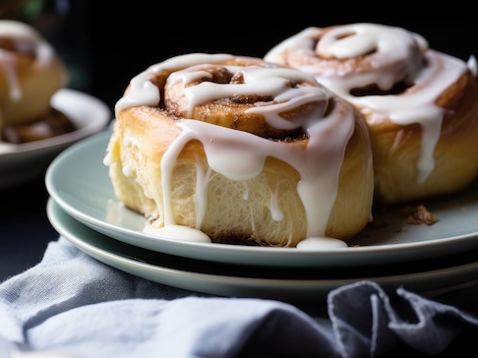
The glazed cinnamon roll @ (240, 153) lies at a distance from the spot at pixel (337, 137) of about 3.7 cm.
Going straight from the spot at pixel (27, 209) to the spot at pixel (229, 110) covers 13.6 cm.
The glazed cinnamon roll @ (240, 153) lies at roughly 45.8 cm from the camera.
